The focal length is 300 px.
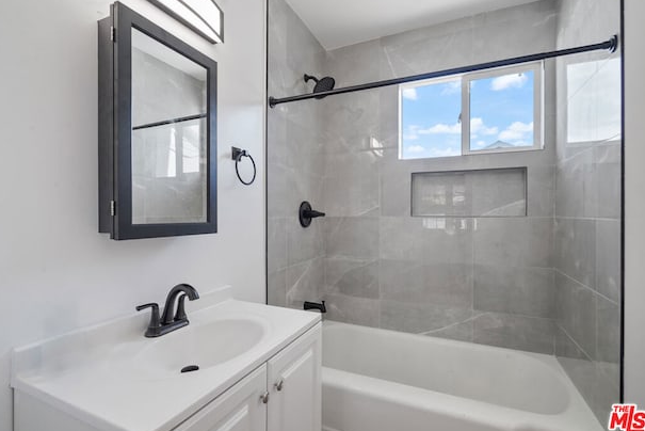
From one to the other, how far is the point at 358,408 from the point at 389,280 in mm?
1024

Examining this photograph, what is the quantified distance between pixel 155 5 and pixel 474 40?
2037mm

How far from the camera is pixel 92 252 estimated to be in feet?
3.02

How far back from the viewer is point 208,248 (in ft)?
4.51

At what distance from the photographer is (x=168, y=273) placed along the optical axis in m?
1.17

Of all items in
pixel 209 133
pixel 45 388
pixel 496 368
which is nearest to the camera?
pixel 45 388

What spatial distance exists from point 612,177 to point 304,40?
2.07 meters

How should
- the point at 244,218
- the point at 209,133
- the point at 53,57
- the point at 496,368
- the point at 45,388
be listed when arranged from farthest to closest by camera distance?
1. the point at 496,368
2. the point at 244,218
3. the point at 209,133
4. the point at 53,57
5. the point at 45,388

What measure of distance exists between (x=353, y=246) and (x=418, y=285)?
1.90 ft

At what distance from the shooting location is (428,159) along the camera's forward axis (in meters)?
2.20

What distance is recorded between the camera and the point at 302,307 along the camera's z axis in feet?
7.20

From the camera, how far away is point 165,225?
3.52 ft

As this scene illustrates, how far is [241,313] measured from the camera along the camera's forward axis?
129cm

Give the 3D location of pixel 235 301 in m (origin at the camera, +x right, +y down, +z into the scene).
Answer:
(-0.44, 0.43, 1.47)

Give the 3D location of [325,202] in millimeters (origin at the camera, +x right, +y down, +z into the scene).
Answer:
(27, -115, 2545)

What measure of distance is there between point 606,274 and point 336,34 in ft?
7.49

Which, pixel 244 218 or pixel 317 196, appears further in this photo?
pixel 317 196

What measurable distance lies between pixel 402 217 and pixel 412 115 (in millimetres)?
810

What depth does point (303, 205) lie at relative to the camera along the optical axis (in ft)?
7.36

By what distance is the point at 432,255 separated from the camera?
2199 millimetres

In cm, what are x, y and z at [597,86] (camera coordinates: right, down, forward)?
(125, -58, 135)

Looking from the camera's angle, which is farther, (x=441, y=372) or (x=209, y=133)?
(x=441, y=372)

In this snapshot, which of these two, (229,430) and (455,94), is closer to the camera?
(229,430)
